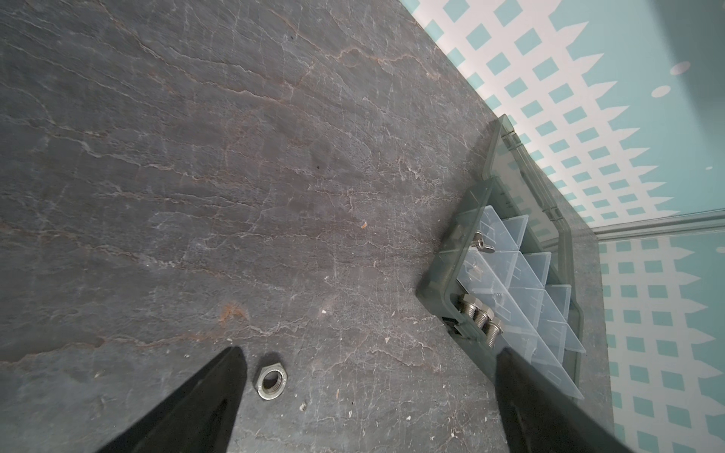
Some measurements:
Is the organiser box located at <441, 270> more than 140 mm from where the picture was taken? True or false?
True.
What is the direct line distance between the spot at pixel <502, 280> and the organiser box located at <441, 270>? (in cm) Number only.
8.6
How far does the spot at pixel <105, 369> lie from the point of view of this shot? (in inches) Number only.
5.8
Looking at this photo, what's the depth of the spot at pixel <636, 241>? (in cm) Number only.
68.1
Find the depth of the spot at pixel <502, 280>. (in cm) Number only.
30.8
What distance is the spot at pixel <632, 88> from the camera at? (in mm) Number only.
429
